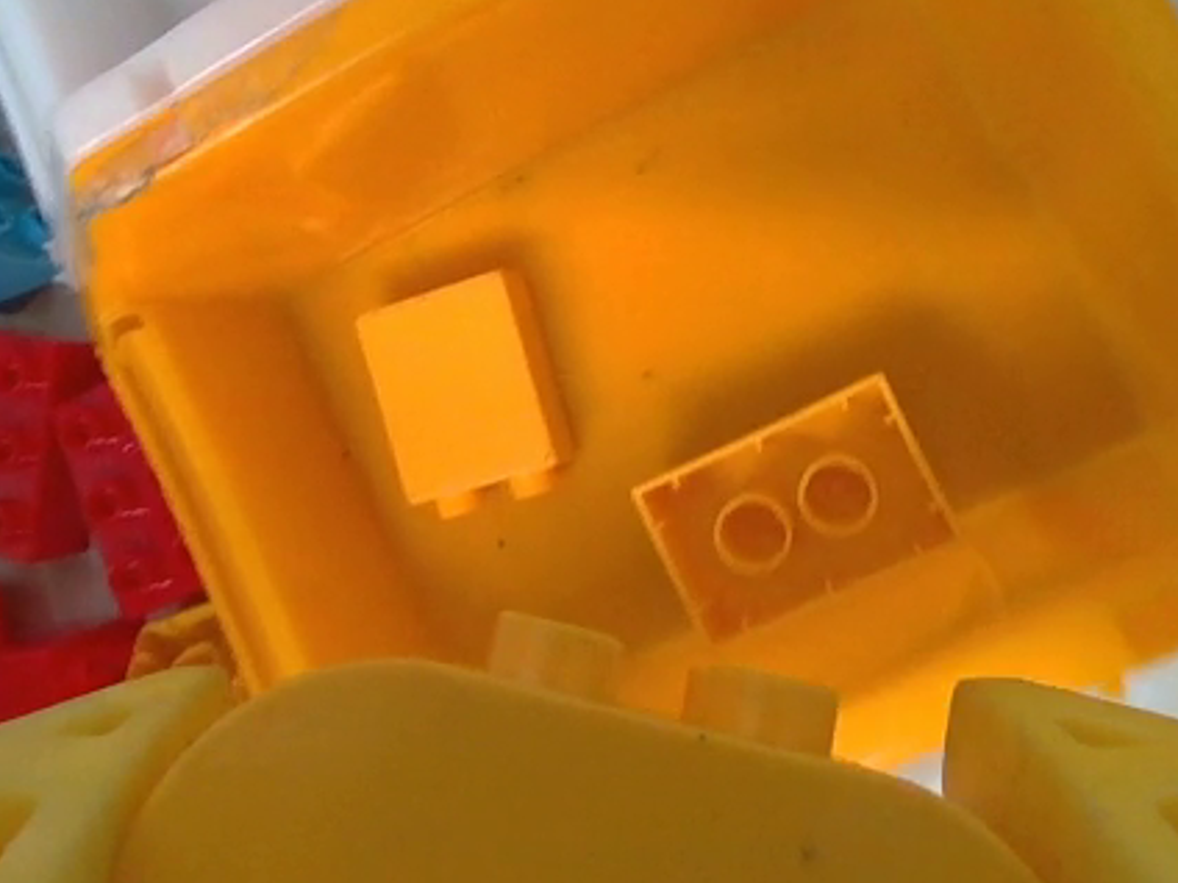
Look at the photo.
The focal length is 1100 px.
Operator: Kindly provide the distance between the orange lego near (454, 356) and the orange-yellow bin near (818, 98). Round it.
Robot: Looks like 0.08 metres.
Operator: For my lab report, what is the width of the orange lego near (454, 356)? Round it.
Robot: Best guess: 0.03 metres.
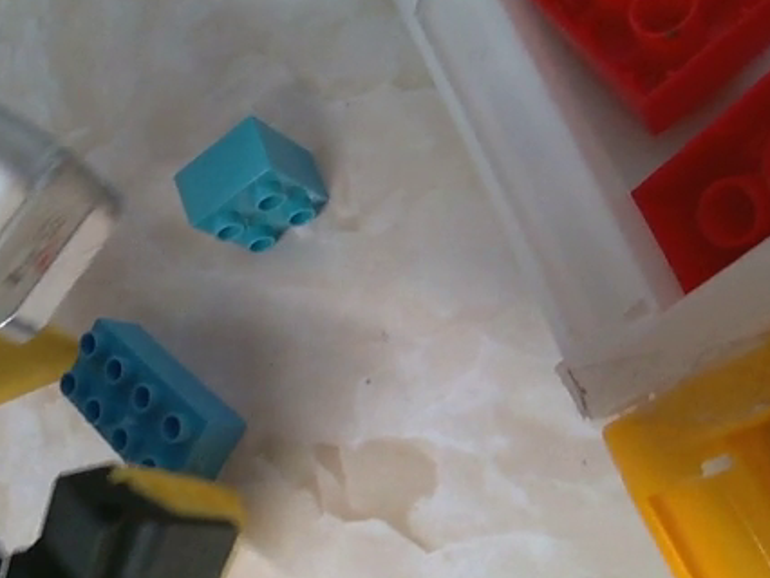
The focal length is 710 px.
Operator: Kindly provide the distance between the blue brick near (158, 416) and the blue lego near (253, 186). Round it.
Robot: Looks like 0.08 metres.
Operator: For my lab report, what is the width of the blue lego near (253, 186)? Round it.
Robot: Best guess: 0.04 metres.
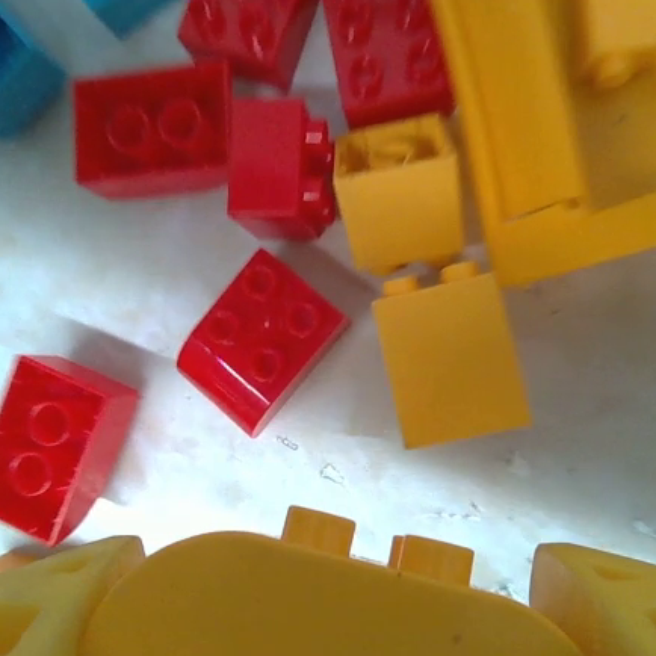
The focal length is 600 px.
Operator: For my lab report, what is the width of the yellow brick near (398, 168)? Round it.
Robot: Best guess: 0.03 metres.
